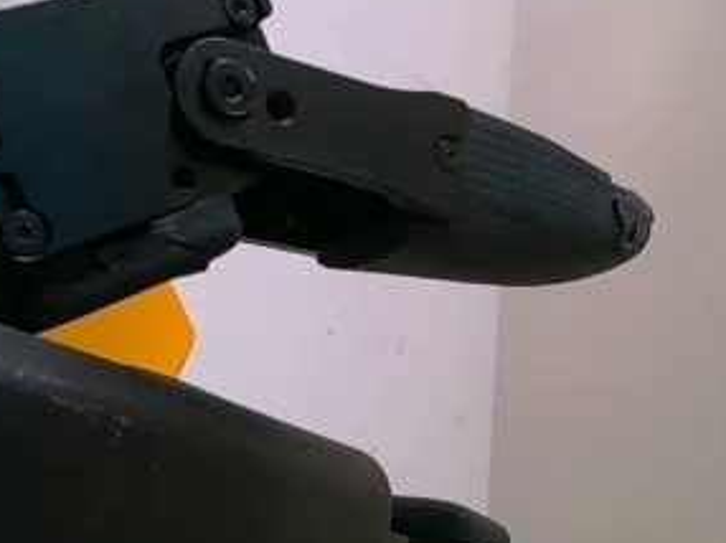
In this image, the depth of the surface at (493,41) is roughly 71.3 centimeters.
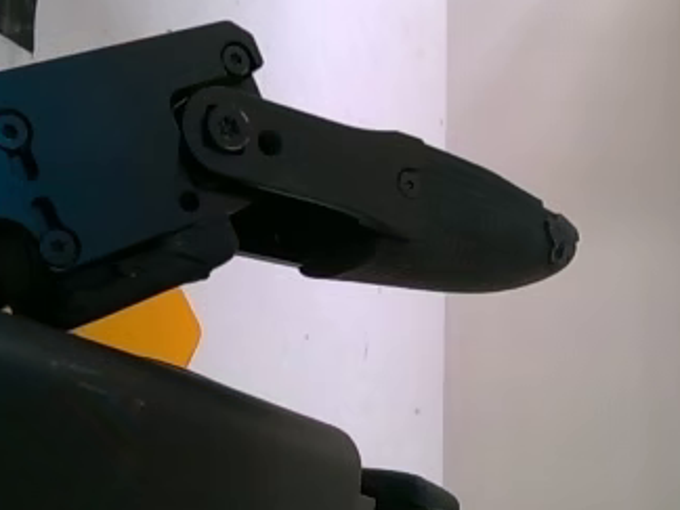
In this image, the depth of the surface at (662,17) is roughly 72.5 centimeters.
